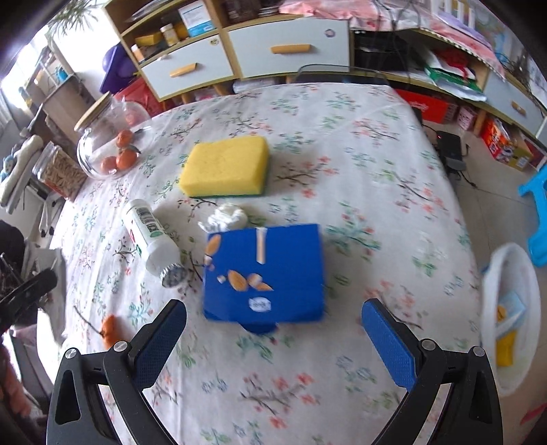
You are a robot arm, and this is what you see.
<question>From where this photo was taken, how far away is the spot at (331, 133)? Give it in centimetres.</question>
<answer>21.6 cm</answer>
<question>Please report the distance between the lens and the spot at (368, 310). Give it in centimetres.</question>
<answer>10.1 cm</answer>
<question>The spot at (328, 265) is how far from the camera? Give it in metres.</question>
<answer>0.162 m</answer>
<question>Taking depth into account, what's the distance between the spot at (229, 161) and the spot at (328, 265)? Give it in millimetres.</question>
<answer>129 mm</answer>
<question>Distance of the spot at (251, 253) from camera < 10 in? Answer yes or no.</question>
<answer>yes</answer>
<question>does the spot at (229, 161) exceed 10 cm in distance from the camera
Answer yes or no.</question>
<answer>yes</answer>
